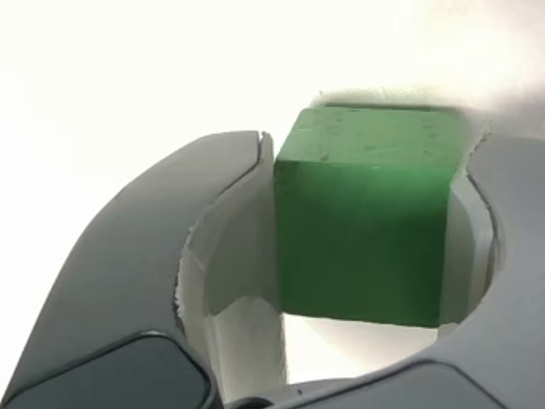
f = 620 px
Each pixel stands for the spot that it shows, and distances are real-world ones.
> How far apart, point to point, are the point at x=363, y=55 and the point at x=378, y=348? Roughly is fine.
4 inches
> What's the depth of the point at x=363, y=55 in this frame? Roughly is fine.
6 inches
> What's the depth to the point at x=378, y=348? Roughly is fine.
8 inches
> What depth would a depth sensor at the camera report for the point at x=104, y=313? Roughly is fine.
3 inches
